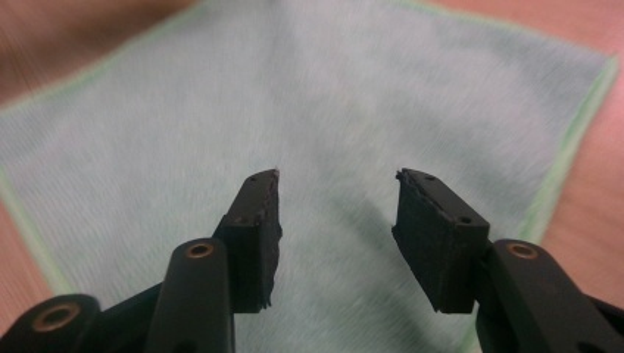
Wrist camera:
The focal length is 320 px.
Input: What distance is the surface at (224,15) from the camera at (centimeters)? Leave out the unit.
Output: 22.6
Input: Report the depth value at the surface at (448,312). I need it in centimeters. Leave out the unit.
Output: 7.3
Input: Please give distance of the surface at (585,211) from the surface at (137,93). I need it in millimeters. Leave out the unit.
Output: 224
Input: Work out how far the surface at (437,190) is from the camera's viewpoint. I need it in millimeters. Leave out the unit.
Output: 83
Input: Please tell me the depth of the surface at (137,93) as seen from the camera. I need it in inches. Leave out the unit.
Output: 7.4
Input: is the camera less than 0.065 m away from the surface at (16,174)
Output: No.
